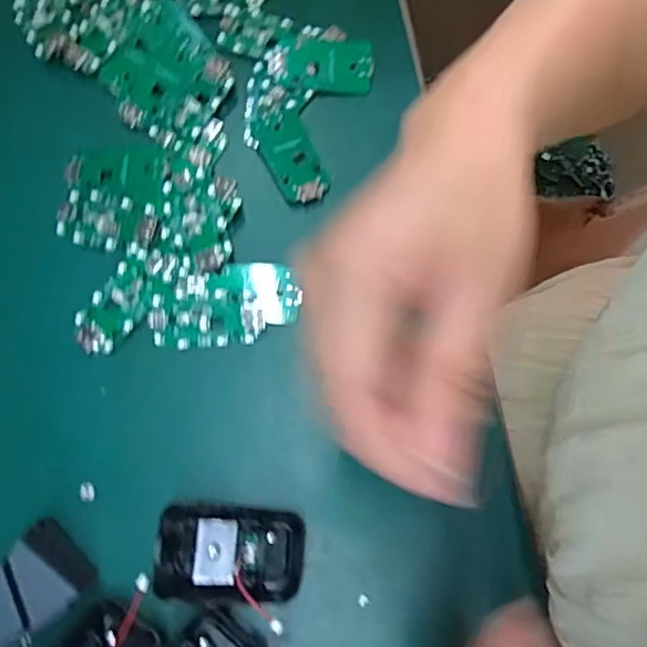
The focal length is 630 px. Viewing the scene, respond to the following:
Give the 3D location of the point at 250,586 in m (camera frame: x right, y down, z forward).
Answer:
(-0.035, 0.129, 0.310)

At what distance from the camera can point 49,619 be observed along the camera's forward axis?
29.1 cm

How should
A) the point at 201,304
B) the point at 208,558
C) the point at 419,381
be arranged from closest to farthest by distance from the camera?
1. the point at 419,381
2. the point at 208,558
3. the point at 201,304

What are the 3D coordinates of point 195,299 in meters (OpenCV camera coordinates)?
(-0.072, -0.013, 0.357)

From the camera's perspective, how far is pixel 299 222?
0.38 m

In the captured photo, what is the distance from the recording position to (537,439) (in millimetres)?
335

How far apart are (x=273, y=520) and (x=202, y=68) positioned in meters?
0.28

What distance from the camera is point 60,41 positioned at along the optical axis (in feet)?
1.32

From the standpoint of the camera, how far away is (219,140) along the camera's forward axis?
0.39m

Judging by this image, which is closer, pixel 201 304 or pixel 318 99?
pixel 201 304

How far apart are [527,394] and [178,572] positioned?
0.21 meters

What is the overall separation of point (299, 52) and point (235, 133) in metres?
0.07

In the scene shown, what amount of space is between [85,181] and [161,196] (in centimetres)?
5.0

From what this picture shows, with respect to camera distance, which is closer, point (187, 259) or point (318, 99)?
point (187, 259)

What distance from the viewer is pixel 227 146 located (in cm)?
39.2

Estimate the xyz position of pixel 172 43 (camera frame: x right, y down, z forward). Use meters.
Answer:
(-0.096, -0.177, 0.402)

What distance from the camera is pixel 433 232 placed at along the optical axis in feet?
0.57

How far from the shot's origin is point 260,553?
0.32 m

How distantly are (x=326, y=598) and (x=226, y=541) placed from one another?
5.8cm

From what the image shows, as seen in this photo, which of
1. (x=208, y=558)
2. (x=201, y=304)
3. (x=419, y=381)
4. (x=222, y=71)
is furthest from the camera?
(x=222, y=71)

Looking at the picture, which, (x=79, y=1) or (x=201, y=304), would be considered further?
(x=79, y=1)

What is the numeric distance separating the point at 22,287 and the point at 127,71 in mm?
161

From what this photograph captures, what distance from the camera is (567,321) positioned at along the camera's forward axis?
376mm
